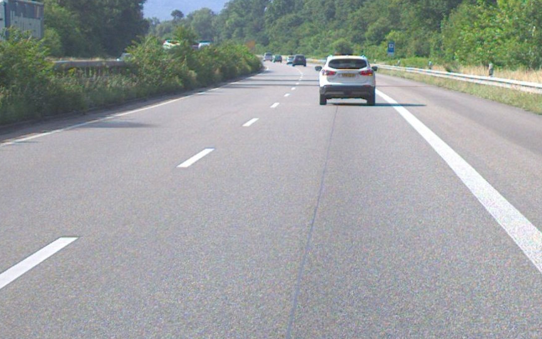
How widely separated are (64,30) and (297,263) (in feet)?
131

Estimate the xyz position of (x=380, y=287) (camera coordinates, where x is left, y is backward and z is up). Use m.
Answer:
(-0.71, -13.96, -0.76)

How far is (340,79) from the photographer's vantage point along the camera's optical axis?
66748mm

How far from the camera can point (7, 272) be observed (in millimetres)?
14674

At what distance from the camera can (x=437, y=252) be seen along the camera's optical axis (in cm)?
1628

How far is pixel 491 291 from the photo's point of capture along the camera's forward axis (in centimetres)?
1364

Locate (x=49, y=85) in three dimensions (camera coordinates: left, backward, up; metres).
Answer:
(4.87, -47.75, 1.84)

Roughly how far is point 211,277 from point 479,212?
637 centimetres

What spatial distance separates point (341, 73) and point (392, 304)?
54.2 meters

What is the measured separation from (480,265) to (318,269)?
1223mm

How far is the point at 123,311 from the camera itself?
494 inches

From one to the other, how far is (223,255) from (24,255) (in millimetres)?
1477

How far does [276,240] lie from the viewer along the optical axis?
56.9 feet

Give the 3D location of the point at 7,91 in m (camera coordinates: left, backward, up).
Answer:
(5.33, -43.75, 1.56)

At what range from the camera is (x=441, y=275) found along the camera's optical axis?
14579mm

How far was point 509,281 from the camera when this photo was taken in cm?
1427

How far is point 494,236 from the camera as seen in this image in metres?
17.6

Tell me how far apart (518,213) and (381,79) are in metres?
46.8
